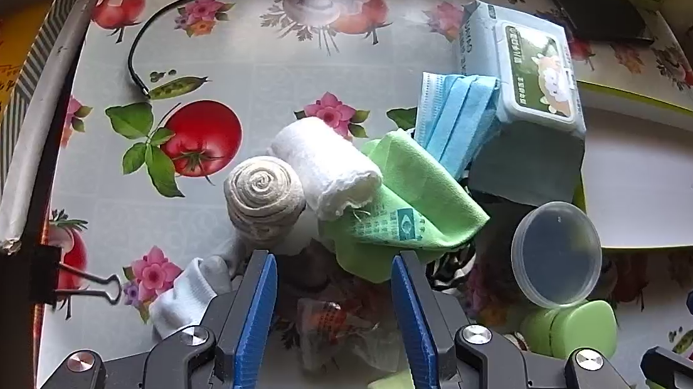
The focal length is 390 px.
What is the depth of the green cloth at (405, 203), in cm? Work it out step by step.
Physical size ≈ 8.3 cm
Edge pixels: (340, 265), (443, 168)
Size in the image = √((443 − 340)² + (265 − 168)²) = 141 px
Depth = focal length × physical size ÷ size in the image = 390 × 8.3 ÷ 141 = 23.0 cm
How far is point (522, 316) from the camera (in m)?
0.252
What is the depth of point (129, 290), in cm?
25.1
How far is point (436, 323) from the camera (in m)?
0.083
